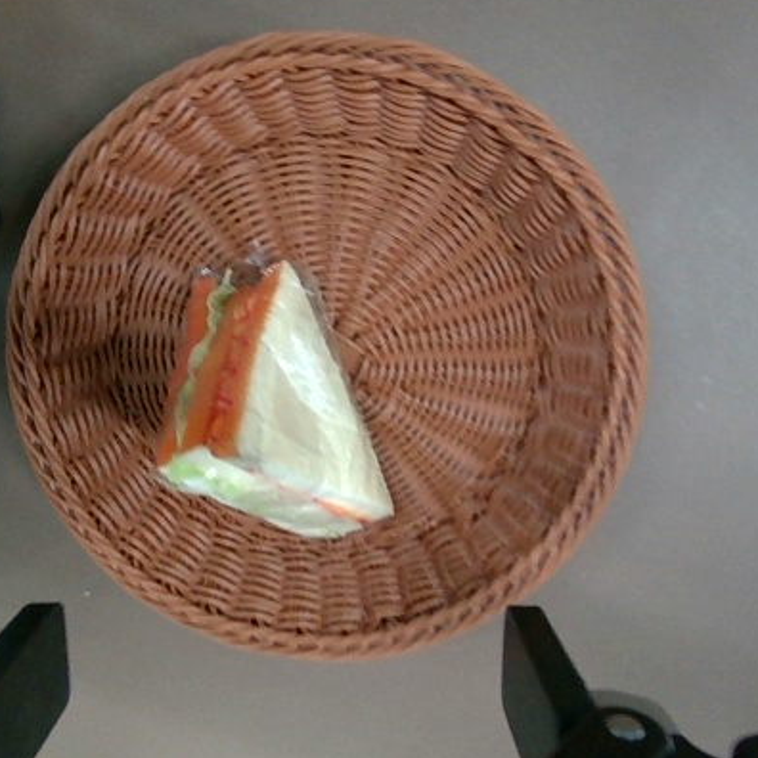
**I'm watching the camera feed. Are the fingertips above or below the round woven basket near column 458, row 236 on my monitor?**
In the image, the fingertips are below the round woven basket near column 458, row 236.

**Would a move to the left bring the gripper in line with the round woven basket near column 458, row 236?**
No

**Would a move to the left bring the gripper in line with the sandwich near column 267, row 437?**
Yes

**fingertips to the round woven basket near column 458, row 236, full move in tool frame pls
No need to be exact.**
In the gripper's frame, the offset from the fingertips to the round woven basket near column 458, row 236 is 7 centimeters right, 9 centimeters up and 21 centimeters forward.

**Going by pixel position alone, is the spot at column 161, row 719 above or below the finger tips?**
The spot at column 161, row 719 appears below the finger tips in the photo.

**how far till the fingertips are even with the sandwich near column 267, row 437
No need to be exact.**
Measured along the approach axis, the fingertips are short of the sandwich near column 267, row 437 by 12 centimeters.

